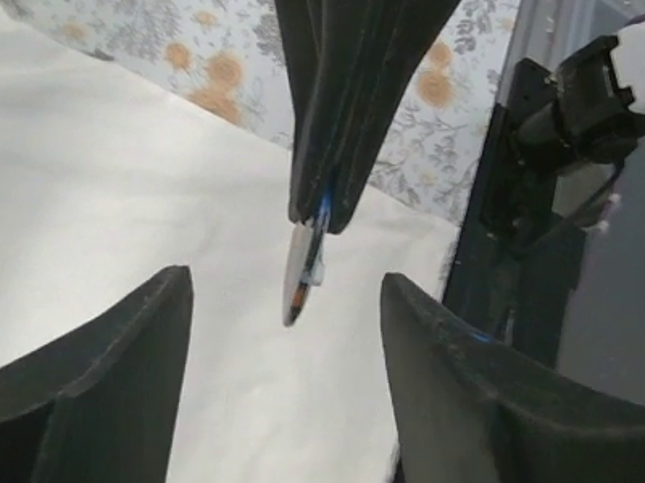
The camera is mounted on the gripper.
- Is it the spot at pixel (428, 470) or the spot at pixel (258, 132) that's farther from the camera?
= spot at pixel (258, 132)
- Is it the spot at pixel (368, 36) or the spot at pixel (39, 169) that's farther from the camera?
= spot at pixel (39, 169)
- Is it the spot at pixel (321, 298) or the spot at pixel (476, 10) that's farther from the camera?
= spot at pixel (476, 10)
